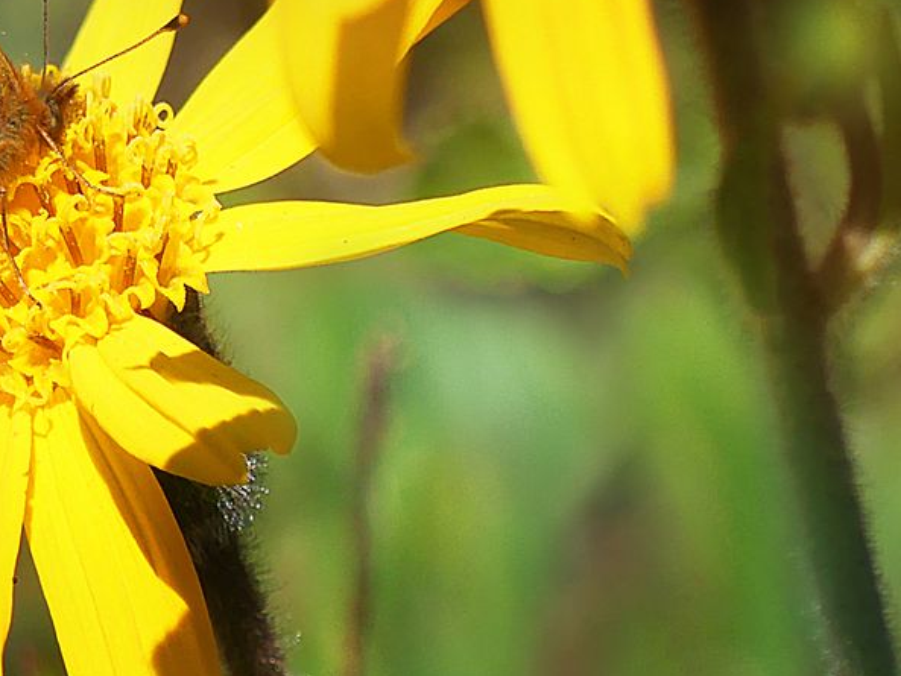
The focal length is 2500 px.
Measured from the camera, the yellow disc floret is 12.9 centimeters away.
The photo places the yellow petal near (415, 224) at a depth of 11.8 centimeters.
